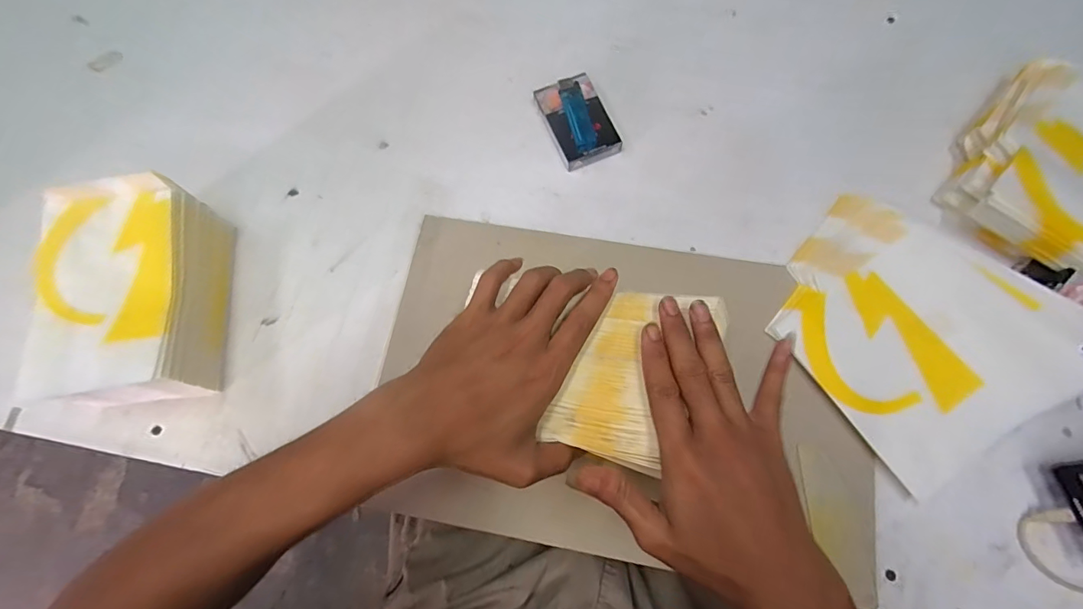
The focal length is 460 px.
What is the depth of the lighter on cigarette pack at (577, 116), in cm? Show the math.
Opposite edges: (558, 81), (597, 161)
True span: about 9.7 cm
Span in the image = sqrt((597 - 558)^2 + (161 - 81)^2) = 89 px
Depth = focal length * true span / span in the image = 460 * 9.7 / 89 = 50.1 cm
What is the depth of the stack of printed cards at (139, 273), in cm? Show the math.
Opposite edges: (124, 175), (124, 403)
True span: about 21.5 cm
Span in the image = 403 - 175 = 228 px
Depth = focal length * true span / span in the image = 460 * 21.5 / 228 = 43.4 cm
